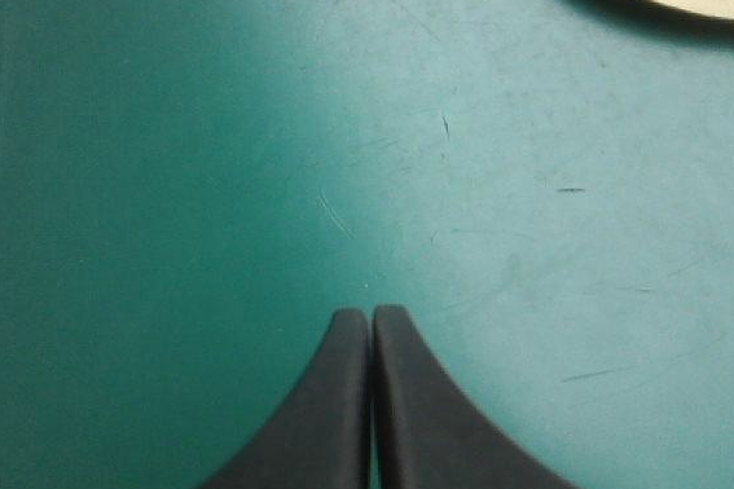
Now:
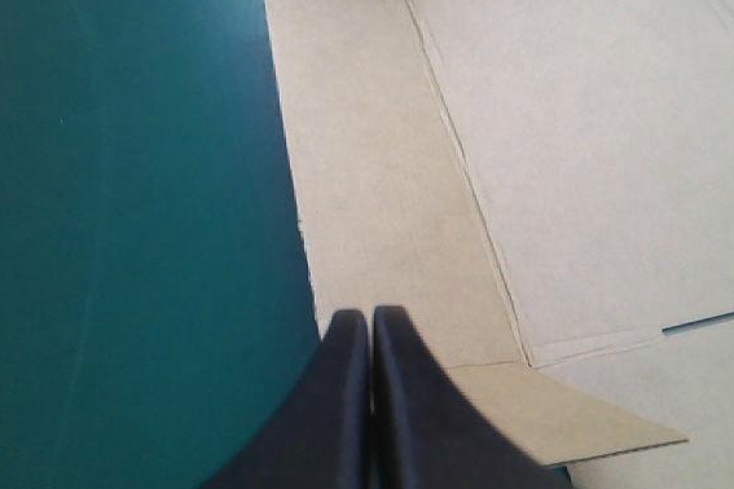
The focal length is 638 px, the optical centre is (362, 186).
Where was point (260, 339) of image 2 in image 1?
[210, 127]
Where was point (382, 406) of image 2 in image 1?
on the gripper
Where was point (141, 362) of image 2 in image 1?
[71, 159]
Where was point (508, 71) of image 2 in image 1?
out of view
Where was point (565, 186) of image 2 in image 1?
out of view
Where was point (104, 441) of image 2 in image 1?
[34, 245]
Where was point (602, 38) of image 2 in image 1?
out of view
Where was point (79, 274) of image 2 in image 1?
out of view
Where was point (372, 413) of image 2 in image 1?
on the gripper
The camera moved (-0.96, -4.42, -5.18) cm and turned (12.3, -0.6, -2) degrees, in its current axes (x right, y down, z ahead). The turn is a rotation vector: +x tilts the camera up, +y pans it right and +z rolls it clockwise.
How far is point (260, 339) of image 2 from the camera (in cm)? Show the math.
Match in image 1: (210, 127)
Lens distortion: small
Without the rotation = (210, 127) rotated by (-12.3, 0.6, 2) degrees = (216, 259)
Shift in y = 259 - 339 = -80 px
Pixels from centre = 259 - 186 = 73 px
Depth = (focal length × move down - pixels from centre × move ahead) / shift = (638 × (-4.42) - 73 × (-5.18)) / (-80) = (-2819.96 - (-378.14)) / (-80) = -2441.82 / (-80) = 30.5 cm
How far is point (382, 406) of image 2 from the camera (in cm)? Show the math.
Match in image 1: it moves with the camera, so can't triangulate
Estimated depth ≈ 9.4 cm
